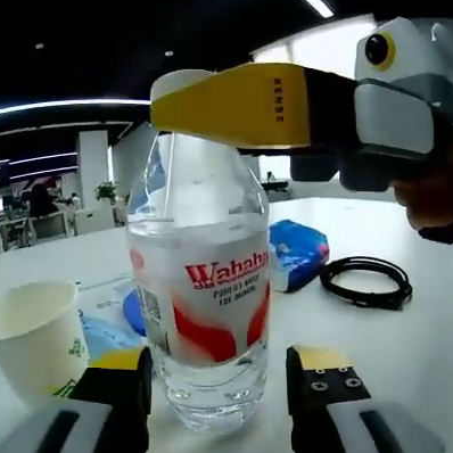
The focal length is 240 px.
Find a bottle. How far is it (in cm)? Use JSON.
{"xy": [197, 207], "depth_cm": 8.2}
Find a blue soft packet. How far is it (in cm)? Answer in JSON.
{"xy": [298, 247], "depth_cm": 34.1}
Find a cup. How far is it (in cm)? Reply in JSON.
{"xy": [52, 335], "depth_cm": 8.8}
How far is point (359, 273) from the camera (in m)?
0.324
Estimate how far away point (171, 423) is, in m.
0.117
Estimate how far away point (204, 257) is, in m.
0.080
